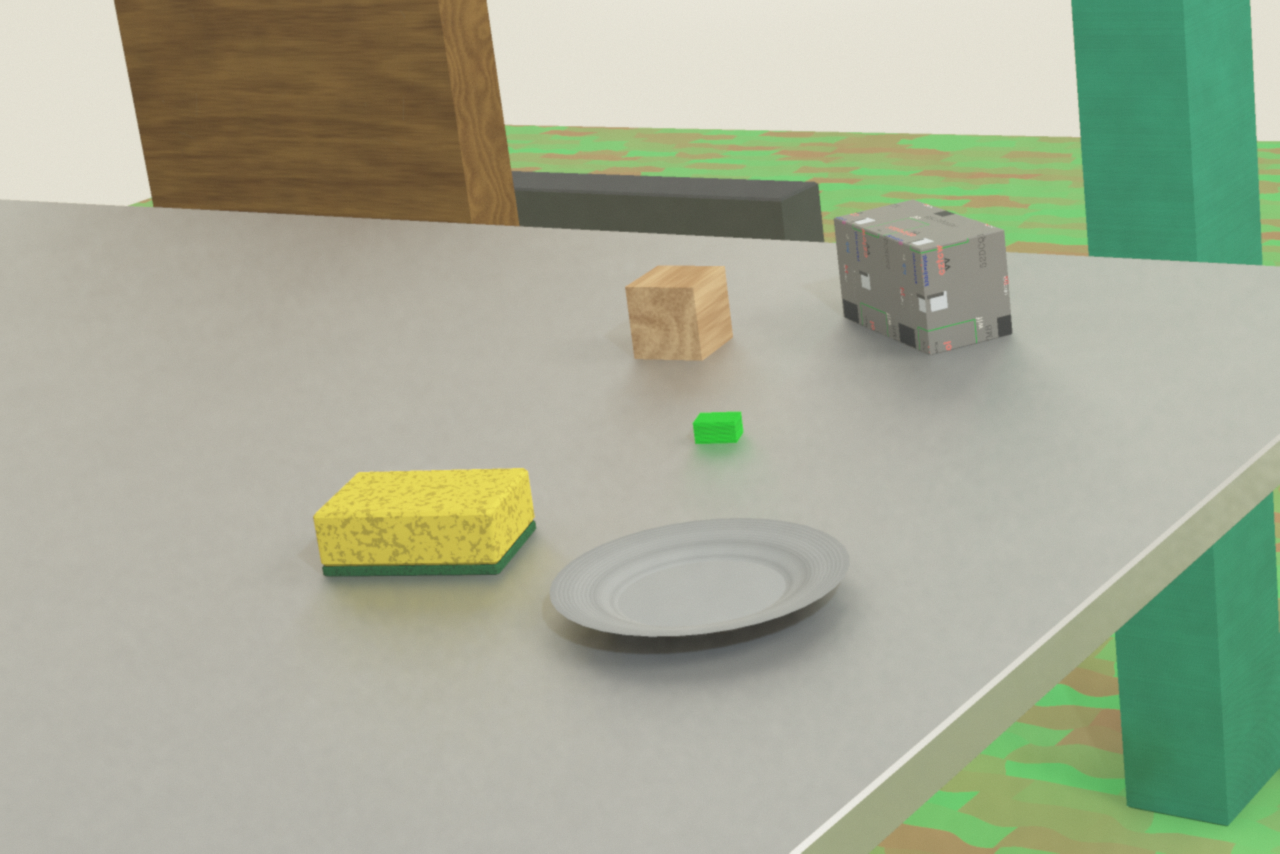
Q: Tell me the distance from the viewpoint to the plate near (699, 577). Roughly is fine. Answer in a sentence.
A: The plate near (699, 577) sits about 1.3 m away.
Q: When you look at this picture and think about how far things are from the camera, which would you say is nearer, the cube near (679, 312) or the sponge near (425, 523)? Answer in a sentence.
A: The sponge is the nearer one.
Q: Which lies at the greater depth: the surface at (809, 669) or the surface at (964, 254)? Answer in a sentence.
A: My answer is the surface at (964, 254).
Q: distance camera the block near (718, 427)
Roughly is fine. Tell me briefly.
A: Somewhere near 1.5 m.
